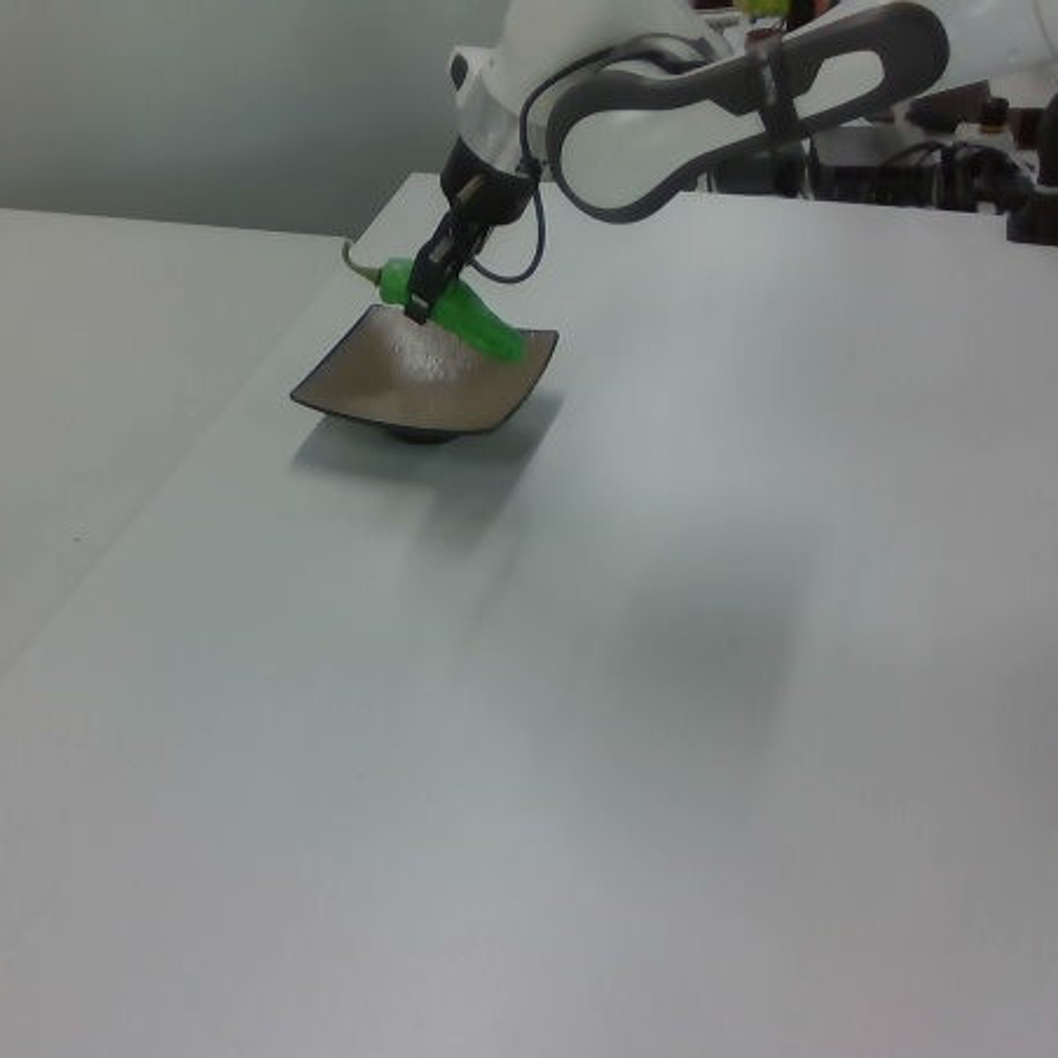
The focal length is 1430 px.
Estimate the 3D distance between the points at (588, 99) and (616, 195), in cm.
6.5
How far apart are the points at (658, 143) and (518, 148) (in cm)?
16.4
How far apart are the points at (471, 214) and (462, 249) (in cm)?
4.0
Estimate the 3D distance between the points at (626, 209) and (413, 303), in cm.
28.5
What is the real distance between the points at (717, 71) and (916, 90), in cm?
12.0
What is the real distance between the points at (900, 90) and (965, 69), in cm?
4.2
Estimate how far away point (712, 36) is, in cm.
101.3
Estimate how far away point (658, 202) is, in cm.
96.9
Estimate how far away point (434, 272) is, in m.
1.157
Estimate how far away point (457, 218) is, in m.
1.145
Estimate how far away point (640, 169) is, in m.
0.947
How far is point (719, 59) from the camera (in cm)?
100.6
